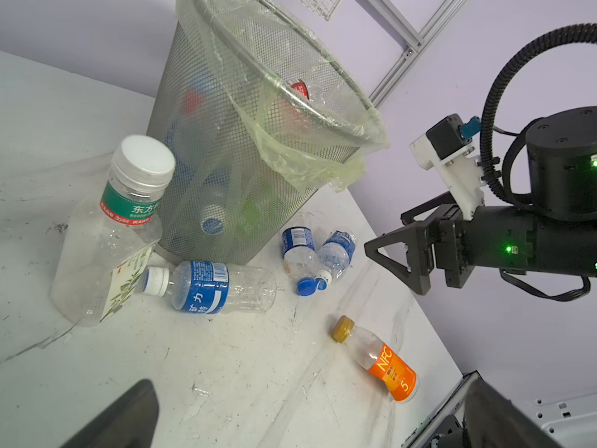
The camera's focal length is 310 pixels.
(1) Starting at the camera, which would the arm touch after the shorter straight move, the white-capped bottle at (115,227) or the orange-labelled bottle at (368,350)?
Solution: the white-capped bottle
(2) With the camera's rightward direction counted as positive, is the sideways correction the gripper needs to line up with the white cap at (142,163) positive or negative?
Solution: negative
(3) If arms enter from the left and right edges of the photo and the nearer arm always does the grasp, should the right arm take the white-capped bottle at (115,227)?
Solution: no
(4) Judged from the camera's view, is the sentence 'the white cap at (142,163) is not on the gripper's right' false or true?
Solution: true
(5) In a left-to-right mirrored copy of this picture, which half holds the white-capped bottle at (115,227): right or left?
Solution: right
